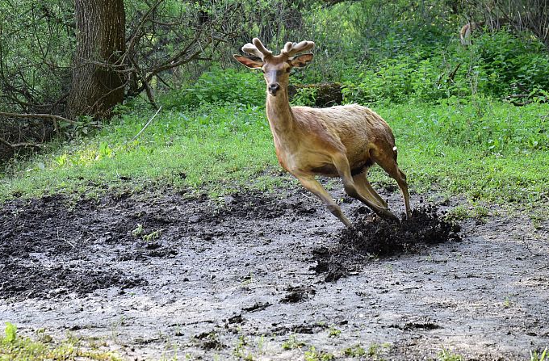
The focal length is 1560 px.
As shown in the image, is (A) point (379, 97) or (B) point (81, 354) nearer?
(B) point (81, 354)

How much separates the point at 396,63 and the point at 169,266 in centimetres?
2186

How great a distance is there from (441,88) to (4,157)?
361 inches

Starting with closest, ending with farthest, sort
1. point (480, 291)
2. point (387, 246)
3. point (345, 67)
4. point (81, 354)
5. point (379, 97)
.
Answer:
1. point (81, 354)
2. point (480, 291)
3. point (387, 246)
4. point (379, 97)
5. point (345, 67)

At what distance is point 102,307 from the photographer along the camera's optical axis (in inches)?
473

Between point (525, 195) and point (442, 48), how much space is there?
20.8m

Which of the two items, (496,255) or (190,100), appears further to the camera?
(190,100)

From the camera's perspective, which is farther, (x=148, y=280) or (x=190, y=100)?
(x=190, y=100)

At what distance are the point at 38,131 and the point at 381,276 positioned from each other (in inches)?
878

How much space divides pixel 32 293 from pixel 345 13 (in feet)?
107

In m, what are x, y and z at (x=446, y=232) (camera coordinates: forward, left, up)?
(14.98, -1.65, -0.50)

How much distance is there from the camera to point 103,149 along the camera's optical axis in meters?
26.9

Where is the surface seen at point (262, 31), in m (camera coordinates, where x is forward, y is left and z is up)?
(42.05, 0.32, 4.01)

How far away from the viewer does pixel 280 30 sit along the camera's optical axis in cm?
4159

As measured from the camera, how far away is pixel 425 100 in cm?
3161

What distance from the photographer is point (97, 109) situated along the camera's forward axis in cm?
3381

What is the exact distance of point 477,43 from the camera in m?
36.0

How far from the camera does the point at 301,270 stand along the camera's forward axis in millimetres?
13747

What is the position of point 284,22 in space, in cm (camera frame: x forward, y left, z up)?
(4200, -27, 427)

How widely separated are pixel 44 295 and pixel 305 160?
3445mm

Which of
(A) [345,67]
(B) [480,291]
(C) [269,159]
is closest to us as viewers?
(B) [480,291]

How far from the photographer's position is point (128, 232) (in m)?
17.4

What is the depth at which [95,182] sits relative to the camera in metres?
22.2
